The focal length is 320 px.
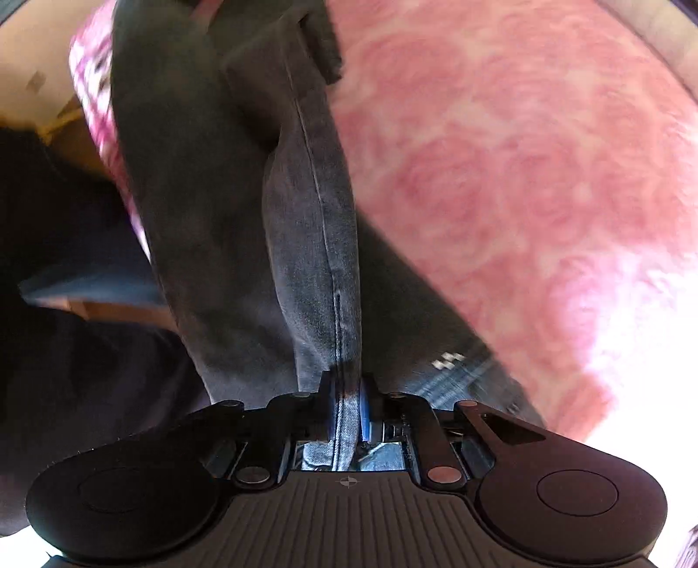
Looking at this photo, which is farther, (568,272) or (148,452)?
(568,272)

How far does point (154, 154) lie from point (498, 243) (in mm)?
236

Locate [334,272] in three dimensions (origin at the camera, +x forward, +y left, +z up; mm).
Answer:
(125, 4, 12)

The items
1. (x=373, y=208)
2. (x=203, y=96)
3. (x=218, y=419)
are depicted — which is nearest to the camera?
(x=218, y=419)

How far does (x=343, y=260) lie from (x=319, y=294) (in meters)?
0.02

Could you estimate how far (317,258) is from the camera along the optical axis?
0.417 ft

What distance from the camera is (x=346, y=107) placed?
0.23 metres

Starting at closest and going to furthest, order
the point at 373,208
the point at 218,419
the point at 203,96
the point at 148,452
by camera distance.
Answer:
the point at 148,452, the point at 218,419, the point at 203,96, the point at 373,208

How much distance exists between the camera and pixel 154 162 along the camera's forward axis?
0.16 metres

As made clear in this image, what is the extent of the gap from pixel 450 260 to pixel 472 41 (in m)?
0.23

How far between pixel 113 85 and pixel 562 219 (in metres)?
0.35

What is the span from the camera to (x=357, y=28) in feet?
0.78

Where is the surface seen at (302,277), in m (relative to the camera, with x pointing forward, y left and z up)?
(0.129, 0.016, 0.010)

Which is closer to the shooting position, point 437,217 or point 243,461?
point 243,461

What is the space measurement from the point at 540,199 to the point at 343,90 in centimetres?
18.4

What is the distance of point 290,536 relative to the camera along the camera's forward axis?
0.139ft

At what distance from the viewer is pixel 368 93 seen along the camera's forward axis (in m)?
0.23

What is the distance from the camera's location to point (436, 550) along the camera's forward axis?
0.04m

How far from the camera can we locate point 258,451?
0.216ft

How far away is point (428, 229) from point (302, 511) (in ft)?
0.66

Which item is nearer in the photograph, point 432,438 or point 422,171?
point 432,438

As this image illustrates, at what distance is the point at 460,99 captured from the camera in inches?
8.61

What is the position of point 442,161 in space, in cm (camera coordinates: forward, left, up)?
(21.8, -7.4, 10.6)
